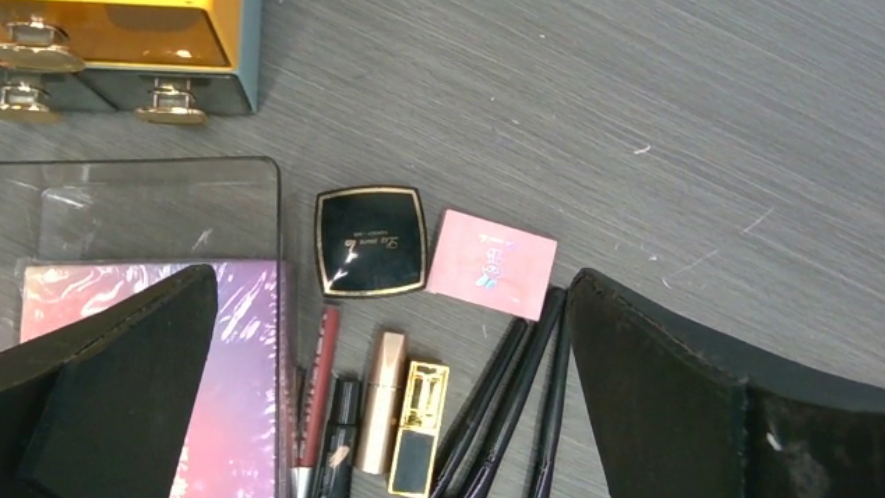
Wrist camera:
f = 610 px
Relative to the gripper, is the gold handle near 173,109 on the left?
Answer: yes
Could you tell me how far to the left or right the black compact is from the fingers in inches?
Answer: About 0.5 in to the left, I think.
Checking alignment with the pink palette near 494,261: does the arm go left or right?
Answer: Pretty sure it's right.
How deep is the gold handle near 173,109 relative to the fingertips, in the gripper's pointing direction in inches?
Answer: The gold handle near 173,109 is 6.7 in ahead.
